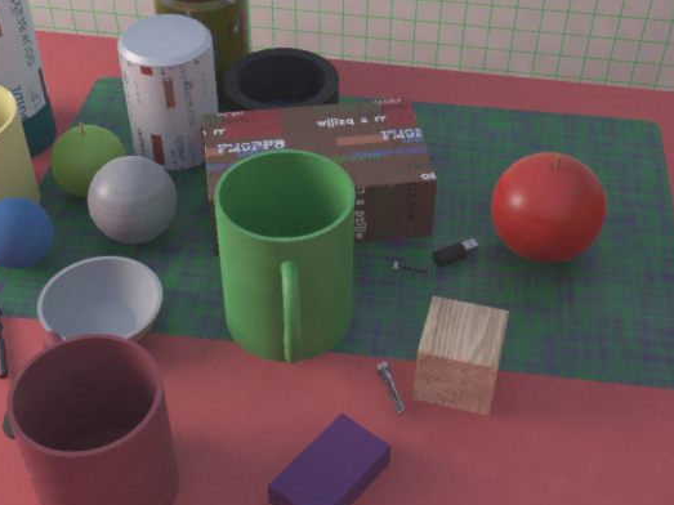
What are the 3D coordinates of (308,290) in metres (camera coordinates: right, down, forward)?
(-0.018, 0.024, 0.637)

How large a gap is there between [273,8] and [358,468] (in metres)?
0.752

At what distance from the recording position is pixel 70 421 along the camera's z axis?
614mm

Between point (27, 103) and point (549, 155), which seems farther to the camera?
point (27, 103)

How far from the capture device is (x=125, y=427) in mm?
634

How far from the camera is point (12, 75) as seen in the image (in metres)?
0.783

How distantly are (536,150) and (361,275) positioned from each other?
0.216 meters

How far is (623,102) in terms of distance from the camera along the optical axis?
907mm

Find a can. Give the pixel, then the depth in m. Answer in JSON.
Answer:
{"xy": [168, 88], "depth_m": 0.768}

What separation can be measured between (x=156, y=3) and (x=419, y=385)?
41.1 centimetres

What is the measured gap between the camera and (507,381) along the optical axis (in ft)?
2.208

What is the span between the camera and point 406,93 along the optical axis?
0.914m

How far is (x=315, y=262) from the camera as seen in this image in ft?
2.041

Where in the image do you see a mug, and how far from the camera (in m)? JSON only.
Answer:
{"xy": [272, 264], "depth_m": 0.618}

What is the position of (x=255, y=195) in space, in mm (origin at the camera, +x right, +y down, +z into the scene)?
(-56, -40, 684)

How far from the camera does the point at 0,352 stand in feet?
2.224

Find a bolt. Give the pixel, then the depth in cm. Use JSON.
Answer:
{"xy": [391, 387], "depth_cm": 66.0}

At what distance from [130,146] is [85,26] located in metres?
0.486
